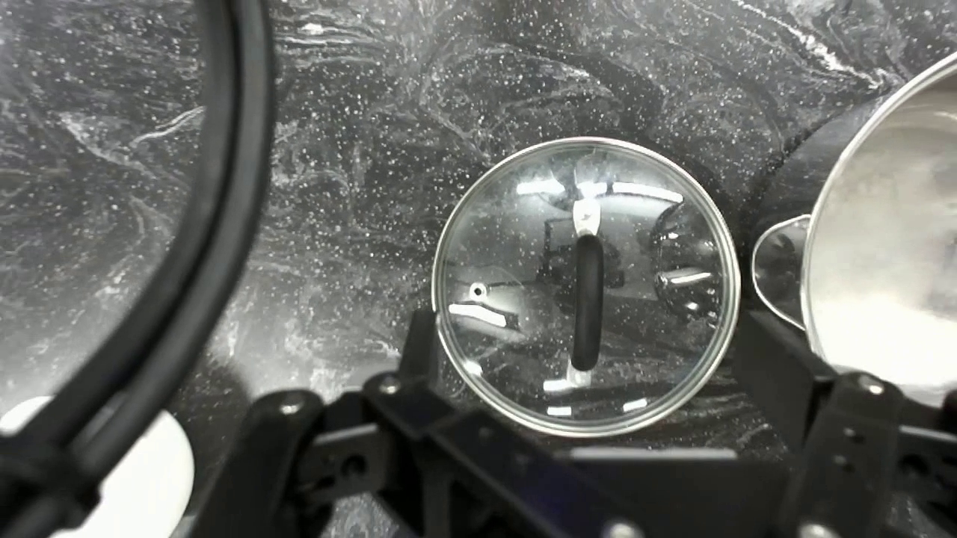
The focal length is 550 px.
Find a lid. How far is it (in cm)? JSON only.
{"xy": [586, 288], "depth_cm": 24.7}
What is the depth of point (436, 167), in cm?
31.8
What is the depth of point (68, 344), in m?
0.360
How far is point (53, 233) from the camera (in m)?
0.352
